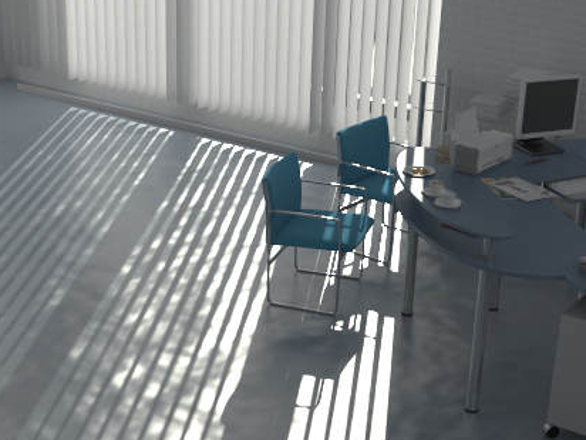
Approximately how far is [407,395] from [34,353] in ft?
6.01

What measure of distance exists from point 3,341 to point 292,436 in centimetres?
167

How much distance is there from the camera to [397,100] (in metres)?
8.68

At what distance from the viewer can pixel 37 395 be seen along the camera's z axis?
578 centimetres

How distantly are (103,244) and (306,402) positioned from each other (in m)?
2.20

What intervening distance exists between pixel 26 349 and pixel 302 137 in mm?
3716

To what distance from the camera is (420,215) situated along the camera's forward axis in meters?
5.98

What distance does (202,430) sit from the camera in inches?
218

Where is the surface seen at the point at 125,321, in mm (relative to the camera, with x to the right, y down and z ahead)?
(-868, 526, 6547)

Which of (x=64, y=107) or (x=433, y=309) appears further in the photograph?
(x=64, y=107)

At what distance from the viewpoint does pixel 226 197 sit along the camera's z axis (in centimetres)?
835

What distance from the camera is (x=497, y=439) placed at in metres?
5.54

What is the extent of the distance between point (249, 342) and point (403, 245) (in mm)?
1638

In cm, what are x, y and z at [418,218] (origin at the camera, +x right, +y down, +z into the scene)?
(59, 0, 594)

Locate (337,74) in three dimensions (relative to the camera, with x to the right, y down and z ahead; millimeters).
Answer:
(315, -1009, 8922)

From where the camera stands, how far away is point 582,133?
26.2 feet

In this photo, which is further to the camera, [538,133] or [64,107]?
[64,107]

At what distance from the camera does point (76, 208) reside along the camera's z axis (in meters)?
8.06

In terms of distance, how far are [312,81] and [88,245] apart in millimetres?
2343

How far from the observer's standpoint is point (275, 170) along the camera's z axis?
22.2 feet
